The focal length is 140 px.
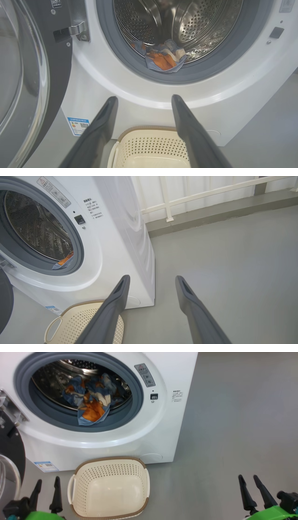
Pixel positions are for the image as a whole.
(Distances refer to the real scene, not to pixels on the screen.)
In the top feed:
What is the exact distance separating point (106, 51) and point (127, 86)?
0.11m

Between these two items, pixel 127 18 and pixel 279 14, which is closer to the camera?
pixel 279 14

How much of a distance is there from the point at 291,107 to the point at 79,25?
44.74 inches

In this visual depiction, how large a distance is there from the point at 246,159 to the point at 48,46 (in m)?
0.68

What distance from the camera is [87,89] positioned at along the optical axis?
1.152 feet

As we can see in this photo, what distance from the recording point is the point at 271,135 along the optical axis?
24.00 inches

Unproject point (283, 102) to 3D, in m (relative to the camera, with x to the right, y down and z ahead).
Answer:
(0.811, 0.112, 0.814)

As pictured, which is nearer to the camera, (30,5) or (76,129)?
(30,5)

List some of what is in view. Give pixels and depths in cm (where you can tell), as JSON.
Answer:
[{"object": "cream basket", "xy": [148, 157], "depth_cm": 47.9}, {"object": "door", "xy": [4, 68]}, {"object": "clothes", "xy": [164, 59], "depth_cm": 36.3}]

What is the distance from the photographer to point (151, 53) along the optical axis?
37.3 cm

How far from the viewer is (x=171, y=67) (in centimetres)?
34.8

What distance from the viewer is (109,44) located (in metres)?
0.28

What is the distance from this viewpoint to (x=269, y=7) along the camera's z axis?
0.788 ft

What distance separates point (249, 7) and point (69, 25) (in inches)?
13.47

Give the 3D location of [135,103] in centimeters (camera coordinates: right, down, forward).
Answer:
(-3.7, 5.2, 38.3)

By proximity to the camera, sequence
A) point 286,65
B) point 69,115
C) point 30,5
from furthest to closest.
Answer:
point 69,115
point 286,65
point 30,5

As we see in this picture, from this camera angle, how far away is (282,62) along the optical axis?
0.30 m

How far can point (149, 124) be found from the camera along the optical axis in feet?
1.46
